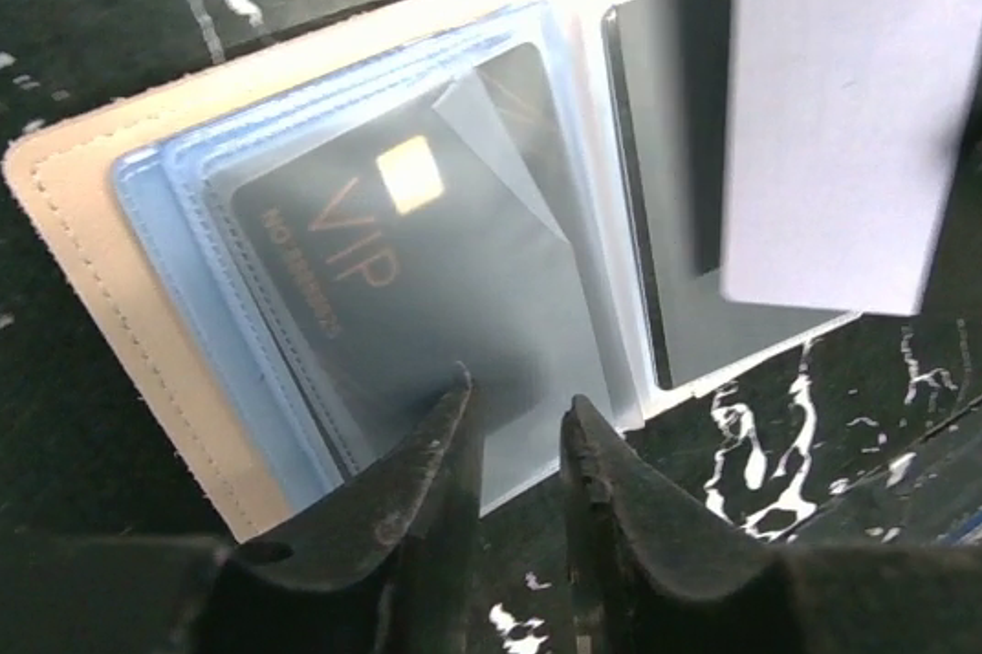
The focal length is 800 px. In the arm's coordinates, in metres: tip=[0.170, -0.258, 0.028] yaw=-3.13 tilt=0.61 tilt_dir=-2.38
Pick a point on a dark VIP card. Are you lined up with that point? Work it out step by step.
Dark VIP card: at (414, 279)
Going straight down, the gripper lands at: (495, 381)
Gap right in the picture ≈ -0.016 m
Gap up in the picture ≈ 0.025 m
Picture right, in the arm's axes = (cos(yaw), sin(yaw)) = (cos(-3.13), sin(-3.13)) = (-1.000, -0.012)
Picture up, in the arm's axes = (-sin(yaw), cos(yaw)) = (0.012, -1.000)
Move = gap right · picture right + gap up · picture up = -0.016 · (-1.000, -0.012) + 0.025 · (0.012, -1.000) = (0.016, -0.025) m
Target = tip + move = (0.170, -0.258) + (0.016, -0.025) = (0.186, -0.283) m
Distance to move = √(0.016² + (-0.025)²) = 0.030 m
Lined up (within 0.02 m)? 0.030 ≥ 0.02, so no
